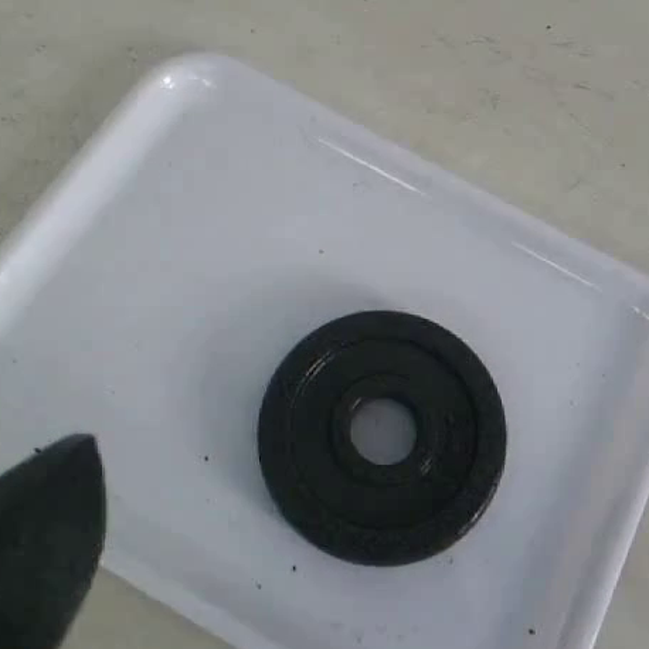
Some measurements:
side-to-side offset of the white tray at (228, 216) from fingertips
Left: 7.4 cm.

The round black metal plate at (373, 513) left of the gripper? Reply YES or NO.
YES.

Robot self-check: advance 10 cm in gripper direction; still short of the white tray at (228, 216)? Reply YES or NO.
YES.

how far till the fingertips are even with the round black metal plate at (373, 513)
10.7 cm.

